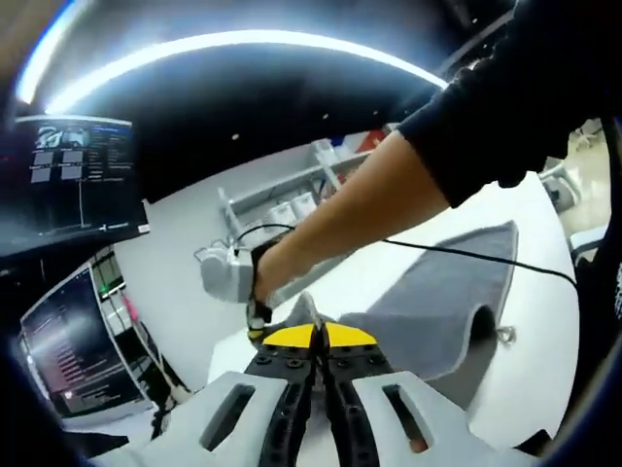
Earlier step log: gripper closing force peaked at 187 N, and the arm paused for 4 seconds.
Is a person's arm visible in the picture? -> Yes, it is.
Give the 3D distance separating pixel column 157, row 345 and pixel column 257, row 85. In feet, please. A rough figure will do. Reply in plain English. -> The actual distance between pixel column 157, row 345 and pixel column 257, row 85 is close to 11 feet.
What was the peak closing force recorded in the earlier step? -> 187 N
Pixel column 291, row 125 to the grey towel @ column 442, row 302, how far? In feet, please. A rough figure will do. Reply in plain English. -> Measured in 3D, the distance from pixel column 291, row 125 to the grey towel @ column 442, row 302 is 11 feet.
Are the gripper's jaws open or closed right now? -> The gripper looks closed, with its two yellow-topped fingers meeting in the middle.
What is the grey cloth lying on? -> The grey cloth is lying on a white tabletop.
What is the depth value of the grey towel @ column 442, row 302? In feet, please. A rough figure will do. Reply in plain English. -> The estimated depth of the grey towel @ column 442, row 302 from the camera is 1 foot.
